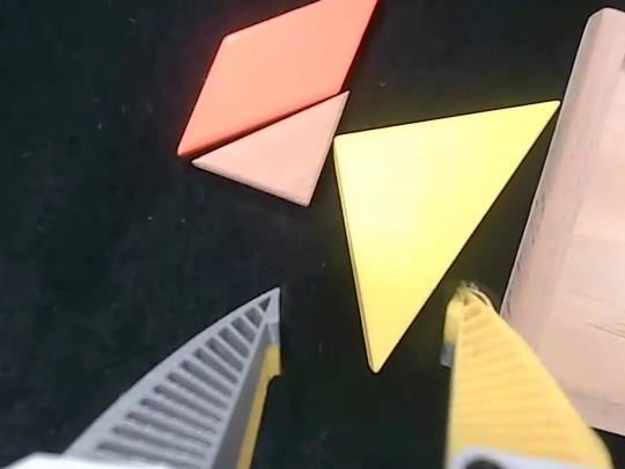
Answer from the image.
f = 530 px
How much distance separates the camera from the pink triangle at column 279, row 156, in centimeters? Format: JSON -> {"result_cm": 14.4}
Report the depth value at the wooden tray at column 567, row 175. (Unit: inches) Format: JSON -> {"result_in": 6.1}
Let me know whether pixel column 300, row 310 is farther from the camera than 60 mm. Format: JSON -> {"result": true}
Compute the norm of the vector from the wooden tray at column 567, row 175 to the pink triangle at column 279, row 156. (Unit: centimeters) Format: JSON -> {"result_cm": 8.5}
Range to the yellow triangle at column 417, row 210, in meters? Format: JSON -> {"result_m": 0.148}
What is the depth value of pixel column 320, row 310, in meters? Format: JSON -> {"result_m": 0.154}
